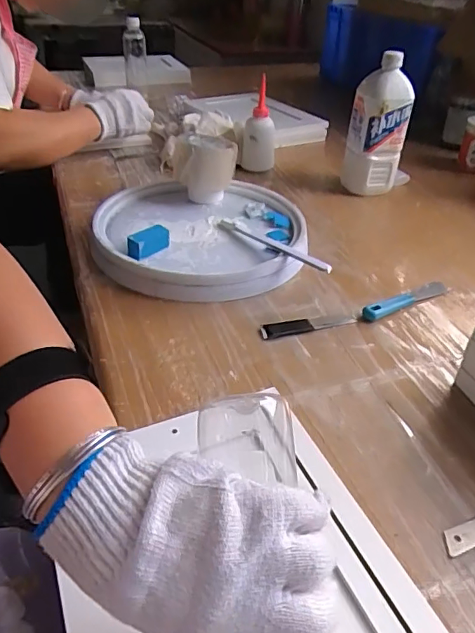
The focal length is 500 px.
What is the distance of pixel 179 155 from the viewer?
722mm

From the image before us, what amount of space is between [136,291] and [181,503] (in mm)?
406

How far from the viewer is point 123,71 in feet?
4.987

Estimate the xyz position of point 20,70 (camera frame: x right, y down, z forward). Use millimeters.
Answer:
(-446, -506, 981)

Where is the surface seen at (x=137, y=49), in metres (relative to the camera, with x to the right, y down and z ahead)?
(-0.292, -0.782, 1.410)

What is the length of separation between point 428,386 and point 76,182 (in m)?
0.677

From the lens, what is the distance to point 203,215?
2.457 ft

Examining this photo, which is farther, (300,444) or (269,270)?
(269,270)

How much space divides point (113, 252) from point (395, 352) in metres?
0.356

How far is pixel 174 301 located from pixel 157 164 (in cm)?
47.2

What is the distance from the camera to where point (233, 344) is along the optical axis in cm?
54.8

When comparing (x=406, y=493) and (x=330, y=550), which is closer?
(x=330, y=550)

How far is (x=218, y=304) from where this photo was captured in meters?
0.606

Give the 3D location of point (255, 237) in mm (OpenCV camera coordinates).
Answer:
(25, -110, 690)

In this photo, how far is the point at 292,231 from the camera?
0.702 metres

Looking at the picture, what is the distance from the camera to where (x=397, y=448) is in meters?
0.457

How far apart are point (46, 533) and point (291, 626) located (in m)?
0.117

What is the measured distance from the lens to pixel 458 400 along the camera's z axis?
1.675 feet

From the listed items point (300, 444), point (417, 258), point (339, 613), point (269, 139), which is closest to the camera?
point (339, 613)

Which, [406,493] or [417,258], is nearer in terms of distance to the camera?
[406,493]

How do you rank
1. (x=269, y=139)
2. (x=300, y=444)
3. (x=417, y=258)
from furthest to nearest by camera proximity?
(x=269, y=139), (x=417, y=258), (x=300, y=444)

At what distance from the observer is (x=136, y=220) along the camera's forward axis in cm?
73.2

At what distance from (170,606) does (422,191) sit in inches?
35.69
